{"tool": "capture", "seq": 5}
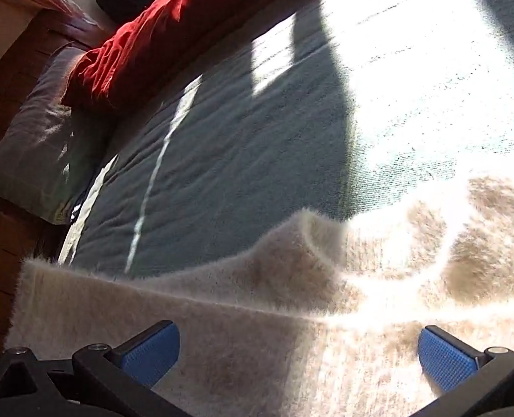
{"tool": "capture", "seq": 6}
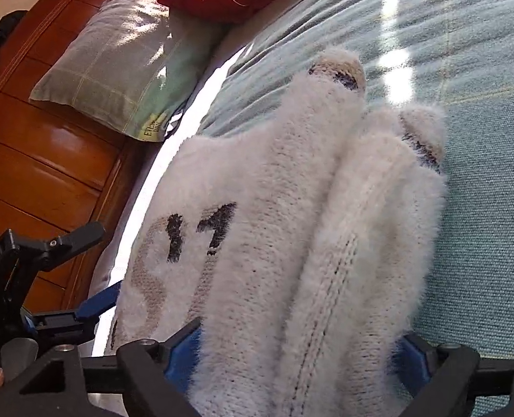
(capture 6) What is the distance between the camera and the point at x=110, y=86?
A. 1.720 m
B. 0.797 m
B. 0.797 m
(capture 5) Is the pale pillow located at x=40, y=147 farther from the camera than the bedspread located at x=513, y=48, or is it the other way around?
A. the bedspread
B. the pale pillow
B. the pale pillow
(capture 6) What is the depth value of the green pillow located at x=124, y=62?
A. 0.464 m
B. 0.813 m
B. 0.813 m
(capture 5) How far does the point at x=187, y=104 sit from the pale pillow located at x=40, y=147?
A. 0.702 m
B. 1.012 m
A. 0.702 m
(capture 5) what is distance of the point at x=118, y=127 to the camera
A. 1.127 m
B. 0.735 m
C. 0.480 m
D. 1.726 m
A. 1.127 m
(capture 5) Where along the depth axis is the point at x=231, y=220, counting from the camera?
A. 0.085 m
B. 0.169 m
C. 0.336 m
C. 0.336 m
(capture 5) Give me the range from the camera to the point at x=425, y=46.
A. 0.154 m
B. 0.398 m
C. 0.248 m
C. 0.248 m
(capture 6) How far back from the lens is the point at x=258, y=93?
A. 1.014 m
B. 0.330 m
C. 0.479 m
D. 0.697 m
C. 0.479 m
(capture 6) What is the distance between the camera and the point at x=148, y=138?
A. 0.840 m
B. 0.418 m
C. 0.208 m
A. 0.840 m
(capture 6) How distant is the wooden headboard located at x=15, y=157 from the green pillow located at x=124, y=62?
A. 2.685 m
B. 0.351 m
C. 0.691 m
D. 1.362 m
B. 0.351 m
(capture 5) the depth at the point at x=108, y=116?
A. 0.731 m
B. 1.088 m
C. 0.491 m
B. 1.088 m
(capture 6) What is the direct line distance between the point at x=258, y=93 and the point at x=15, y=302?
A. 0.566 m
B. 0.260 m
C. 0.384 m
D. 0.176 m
C. 0.384 m
